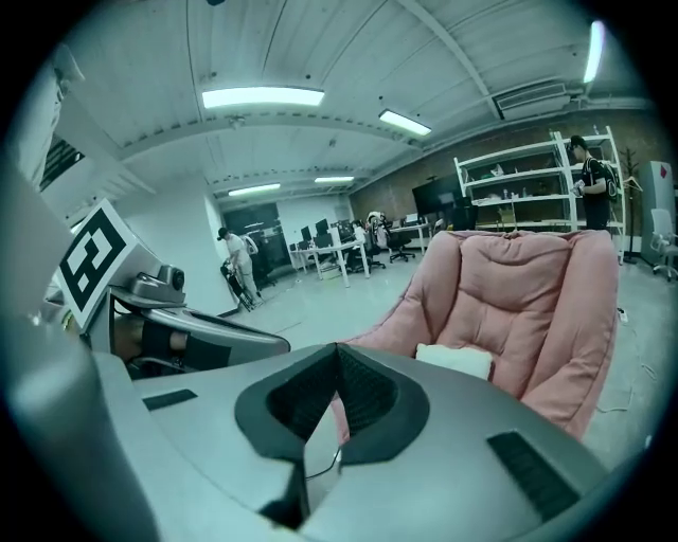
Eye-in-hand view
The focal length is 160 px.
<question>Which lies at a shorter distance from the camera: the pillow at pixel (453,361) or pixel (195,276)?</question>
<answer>the pillow at pixel (453,361)</answer>
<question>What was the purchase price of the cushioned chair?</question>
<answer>The photo cannot show that.</answer>
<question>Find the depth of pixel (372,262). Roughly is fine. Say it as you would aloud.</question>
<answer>twelve feet</answer>
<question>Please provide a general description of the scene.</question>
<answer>A wide-angle view shows a large indoor workspace with ceiling lights, in which a padded pink chair stands close to the gripper with a small white item on its seat. Desks with monitors and office chairs occupy the background, along with white shelving. Several people are present, including one standing near the shelves and another standing on the left side of the room.</answer>
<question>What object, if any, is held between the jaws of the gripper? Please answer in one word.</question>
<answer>Nothing</answer>
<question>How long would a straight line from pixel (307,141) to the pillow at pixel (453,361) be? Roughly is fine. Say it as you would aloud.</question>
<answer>twelve feet</answer>
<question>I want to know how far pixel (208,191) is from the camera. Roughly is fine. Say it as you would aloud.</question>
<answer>nine feet</answer>
